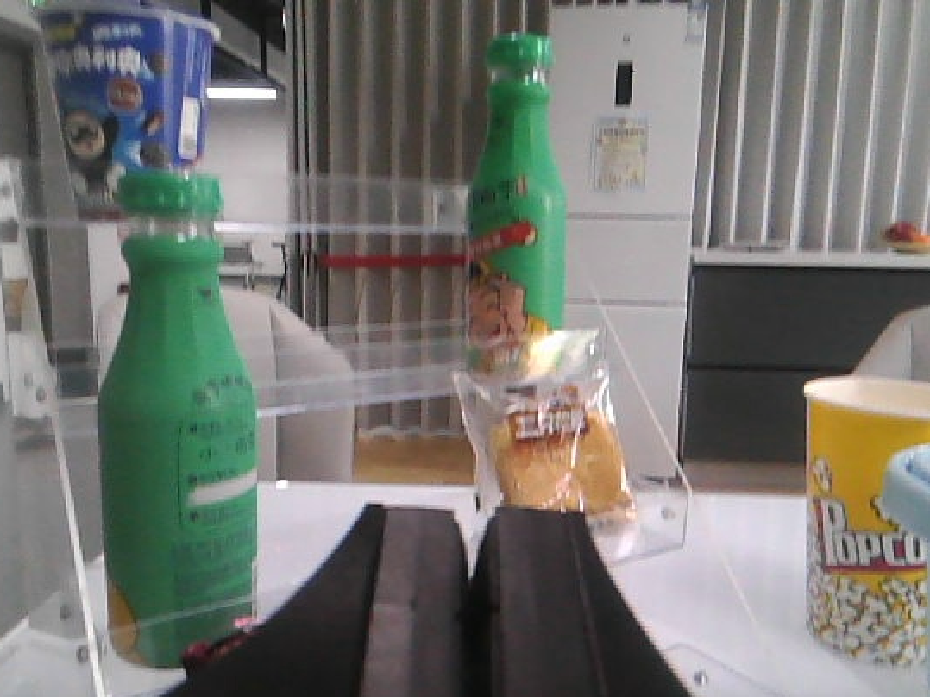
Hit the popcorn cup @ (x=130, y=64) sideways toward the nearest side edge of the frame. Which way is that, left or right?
left
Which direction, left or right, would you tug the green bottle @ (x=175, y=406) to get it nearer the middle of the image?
right
